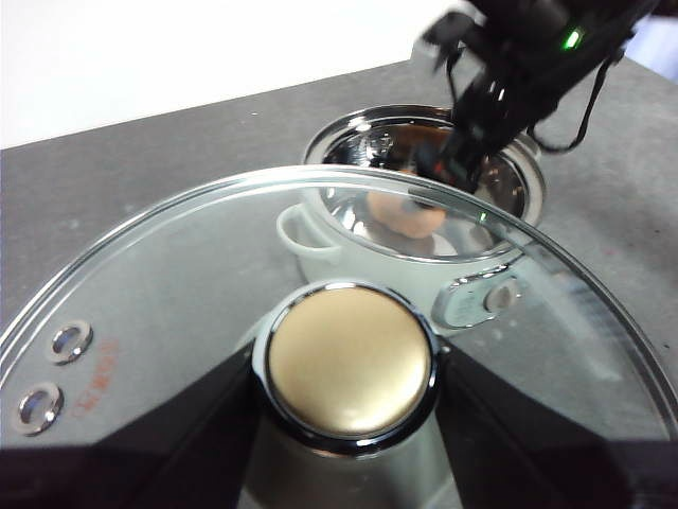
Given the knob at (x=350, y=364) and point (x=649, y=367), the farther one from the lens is point (x=649, y=367).
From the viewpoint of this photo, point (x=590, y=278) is 18.0 cm away.
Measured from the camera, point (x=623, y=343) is 16.9 cm away.
